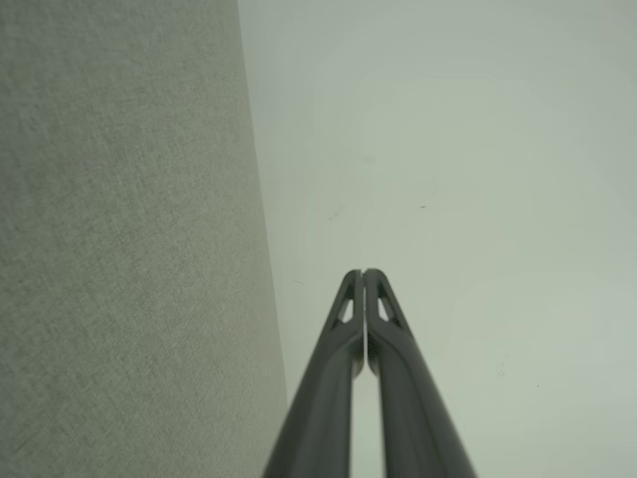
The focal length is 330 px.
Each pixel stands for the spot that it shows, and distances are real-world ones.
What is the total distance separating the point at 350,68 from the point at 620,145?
1.611ft

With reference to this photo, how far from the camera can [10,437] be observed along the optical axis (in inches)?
4.76

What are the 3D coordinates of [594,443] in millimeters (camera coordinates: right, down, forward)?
(738, 551, 738)

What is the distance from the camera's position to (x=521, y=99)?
0.502 metres

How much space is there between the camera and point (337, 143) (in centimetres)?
56.2

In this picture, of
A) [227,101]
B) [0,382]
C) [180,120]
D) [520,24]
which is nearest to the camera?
[0,382]

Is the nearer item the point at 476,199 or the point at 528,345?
the point at 476,199

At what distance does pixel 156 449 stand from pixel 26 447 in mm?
84

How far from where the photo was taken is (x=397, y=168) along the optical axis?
22.51 inches

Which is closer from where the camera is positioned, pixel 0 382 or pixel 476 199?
pixel 0 382

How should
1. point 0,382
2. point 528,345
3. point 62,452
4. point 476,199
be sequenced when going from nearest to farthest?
point 0,382
point 62,452
point 476,199
point 528,345

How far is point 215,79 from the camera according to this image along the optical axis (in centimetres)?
27.7

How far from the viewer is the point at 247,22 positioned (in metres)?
0.497

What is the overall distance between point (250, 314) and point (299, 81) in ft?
1.233

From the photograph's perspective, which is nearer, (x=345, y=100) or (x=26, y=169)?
(x=26, y=169)

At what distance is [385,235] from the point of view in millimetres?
632

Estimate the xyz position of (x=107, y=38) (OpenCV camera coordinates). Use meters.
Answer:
(-0.100, -0.095, 0.165)

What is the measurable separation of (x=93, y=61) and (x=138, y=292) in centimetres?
11.2

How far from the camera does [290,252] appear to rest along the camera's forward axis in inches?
26.08

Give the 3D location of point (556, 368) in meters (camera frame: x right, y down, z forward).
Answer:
(0.564, 0.309, 0.687)

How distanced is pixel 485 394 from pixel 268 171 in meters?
0.731

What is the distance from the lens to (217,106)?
0.277 m

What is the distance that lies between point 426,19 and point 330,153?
0.808 ft
